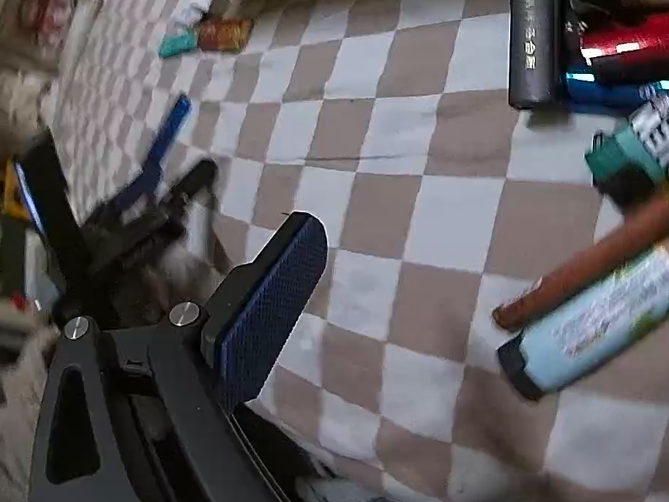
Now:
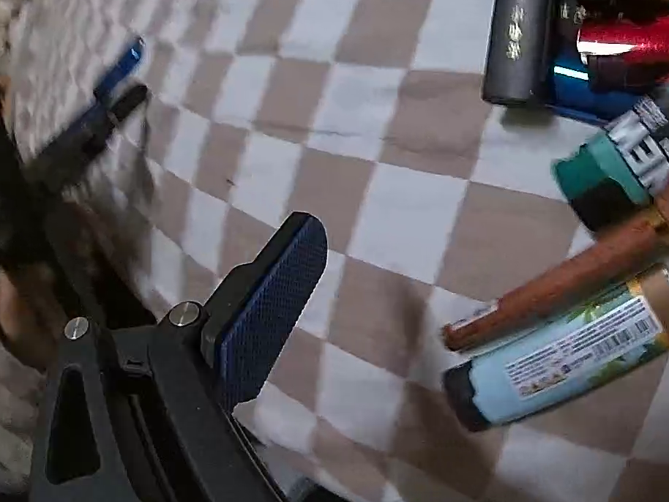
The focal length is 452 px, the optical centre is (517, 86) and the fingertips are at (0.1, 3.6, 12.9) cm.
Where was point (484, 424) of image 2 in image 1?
[537, 392]
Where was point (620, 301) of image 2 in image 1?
[645, 260]
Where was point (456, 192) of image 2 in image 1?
[495, 191]
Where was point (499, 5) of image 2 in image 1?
[514, 28]
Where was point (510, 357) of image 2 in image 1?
[555, 324]
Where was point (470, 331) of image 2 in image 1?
[517, 308]
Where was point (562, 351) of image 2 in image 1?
[599, 311]
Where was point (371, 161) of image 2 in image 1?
[418, 175]
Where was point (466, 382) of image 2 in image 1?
[517, 354]
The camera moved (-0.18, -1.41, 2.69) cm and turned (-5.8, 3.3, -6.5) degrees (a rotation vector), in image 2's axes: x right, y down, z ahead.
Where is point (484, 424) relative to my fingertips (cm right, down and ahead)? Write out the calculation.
In image 1: (537, 392)
Lens distortion: too large to triangulate
Depth by eye: about 11.1 cm
Right of the camera: about -1.0 cm
Down from the camera: about 10.5 cm
From the fingertips = (right, down, depth) - fingertips = (-1.0, 10.5, 11.1) - (0.1, 3.6, 12.9) = (-1.1, 6.9, -1.8) cm
Would closing now pinch that exact spot? no
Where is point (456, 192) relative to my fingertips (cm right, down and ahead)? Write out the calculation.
In image 1: (495, 191)
Lens distortion: small
Corrected for the turn = (495, 191) rotated by (5.8, -3.3, 6.5) degrees = (460, 140)
Disparity in y = 140 - 192 = -52 px
Pixels from centre = 140 - 86 = 54 px
Depth = (focal length * move down - pixels from centre * move ahead) / disparity = (452 * (-1.41) - 54 * 2.69) / (-52) = (-637.32 - 145.26) / (-52) = -782.58 / (-52) = 15.0 cm
Right of the camera = (x - centre x) * depth / focal length = (456 - 517) * 15.0 / 452 = -2.0 cm
Down from the camera = (y - centre y) * depth / focal length = (192 - 86) * 15.0 / 452 = 3.5 cm
From the fingertips = (right, down, depth) - fingertips = (-2.0, 3.5, 15.0) - (0.1, 3.6, 12.9) = (-2.1, -0.1, 2.1) cm
Would closing now pinch that exact spot? no
